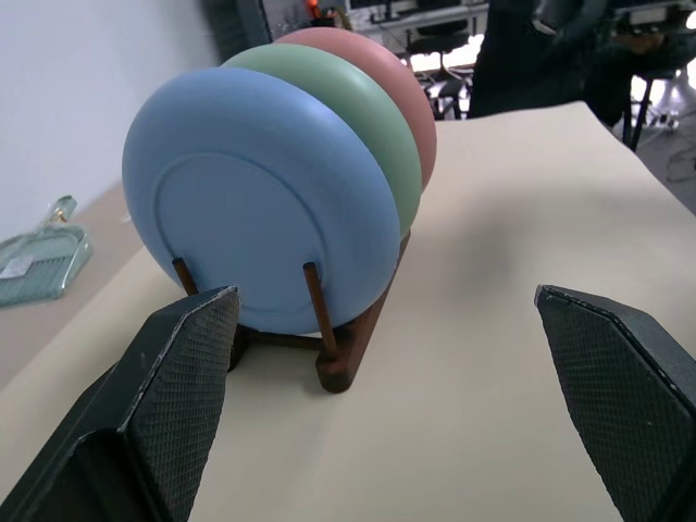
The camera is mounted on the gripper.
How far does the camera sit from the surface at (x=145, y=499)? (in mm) 61
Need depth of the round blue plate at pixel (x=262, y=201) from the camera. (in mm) 230
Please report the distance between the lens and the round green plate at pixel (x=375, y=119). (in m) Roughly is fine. 0.27
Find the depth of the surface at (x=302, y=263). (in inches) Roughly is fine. 10
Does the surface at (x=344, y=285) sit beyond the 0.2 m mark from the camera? yes
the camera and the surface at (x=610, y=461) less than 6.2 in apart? yes
